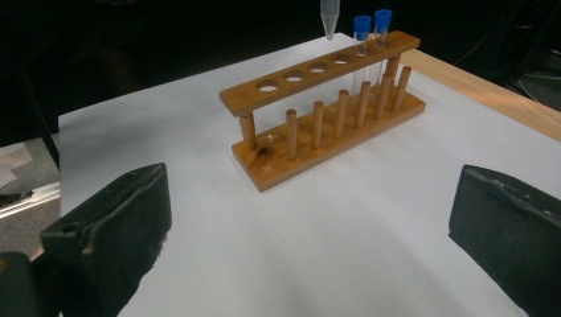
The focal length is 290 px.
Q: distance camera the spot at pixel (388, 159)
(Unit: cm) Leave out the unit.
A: 31.5
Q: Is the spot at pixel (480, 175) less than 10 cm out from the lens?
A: Yes
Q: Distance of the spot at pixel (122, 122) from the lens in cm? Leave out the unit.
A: 39.6
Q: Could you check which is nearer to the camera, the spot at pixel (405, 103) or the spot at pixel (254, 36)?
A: spot at pixel (405, 103)
